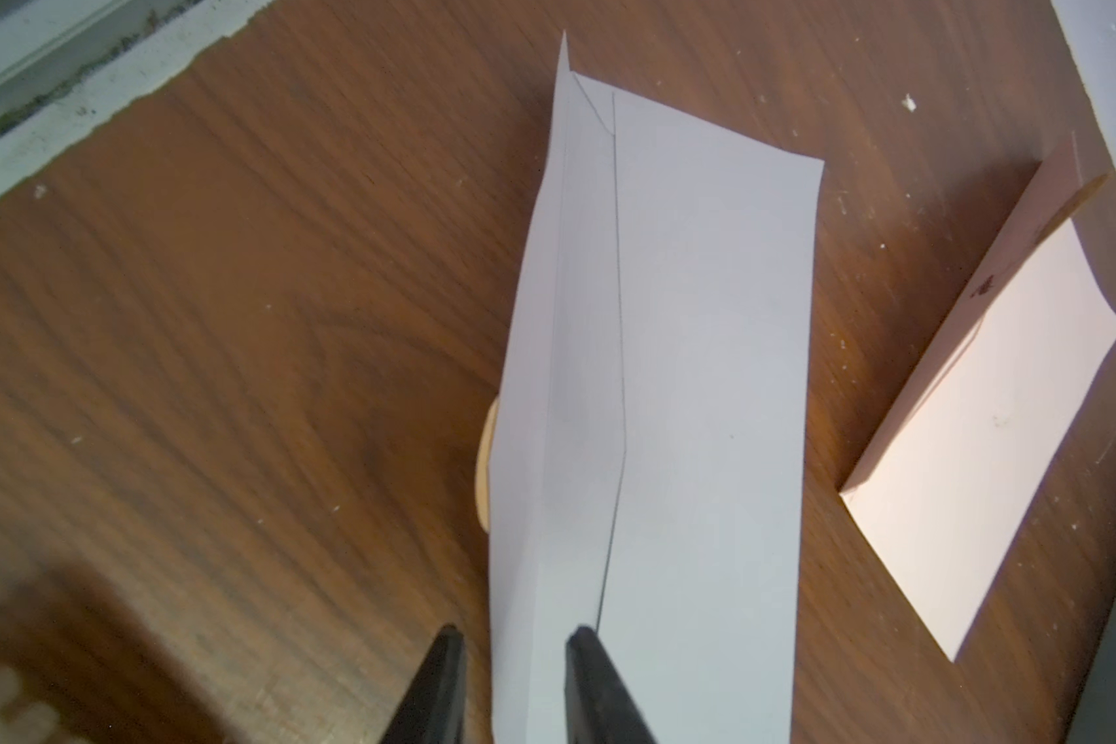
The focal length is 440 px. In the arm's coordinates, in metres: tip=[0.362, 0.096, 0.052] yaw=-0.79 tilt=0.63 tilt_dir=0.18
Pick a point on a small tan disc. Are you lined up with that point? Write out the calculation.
Small tan disc: at (483, 476)
Where the gripper would land if lowered straight down: (465, 578)
Error right in the image: about 0.006 m
Error up in the image: about 0.027 m
Image right, in the arm's axes = (cos(yaw), sin(yaw)) = (cos(-0.79), sin(-0.79)) = (0.704, -0.710)
Image up, in the arm's axes = (-sin(yaw), cos(yaw)) = (0.710, 0.704)
Move = error right * image right + error up * image up = 0.006 * (0.704, -0.710) + 0.027 * (0.710, 0.704) = (0.023, 0.015) m
Target = tip + move = (0.362, 0.096) + (0.023, 0.015) = (0.385, 0.111) m
Length of the move = sqrt(0.023^2 + 0.015^2) = 0.027 m
Lined up (within 0.02 m)? 0.027 >= 0.02, so no
